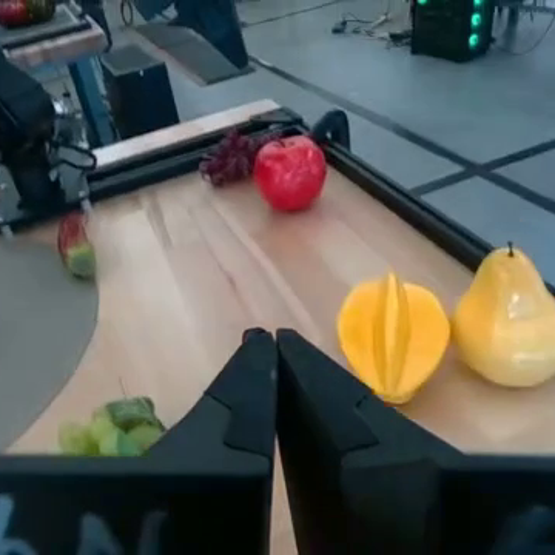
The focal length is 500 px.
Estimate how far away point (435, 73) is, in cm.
344.4
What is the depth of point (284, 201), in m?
0.550
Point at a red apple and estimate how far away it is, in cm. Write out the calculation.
Pixel: (290, 162)
Endpoints: (290, 137), (290, 210)
Span in the image = 210 - 137 = 73 px
Real span ~ 8.1 cm
Depth = focal length * real span / span in the image = 500 * 8.1 / 73 = 55.5 cm
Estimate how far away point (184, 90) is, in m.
4.030
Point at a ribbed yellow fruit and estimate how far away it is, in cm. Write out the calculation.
Pixel: (393, 324)
Endpoints: (348, 294), (434, 369)
Span in the image = sqrt((434 - 348)**2 + (369 - 294)**2) = 114 px
Real span ~ 7.9 cm
Depth = focal length * real span / span in the image = 500 * 7.9 / 114 = 34.6 cm
